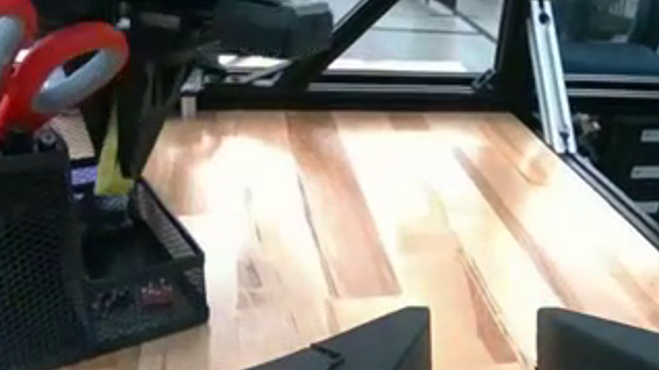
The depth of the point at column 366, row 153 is 556 millimetres.
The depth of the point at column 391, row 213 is 461 millimetres.
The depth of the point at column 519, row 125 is 637 millimetres.
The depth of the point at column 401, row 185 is 504 millimetres.
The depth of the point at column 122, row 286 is 323 millimetres.
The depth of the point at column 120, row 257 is 396 millimetres.
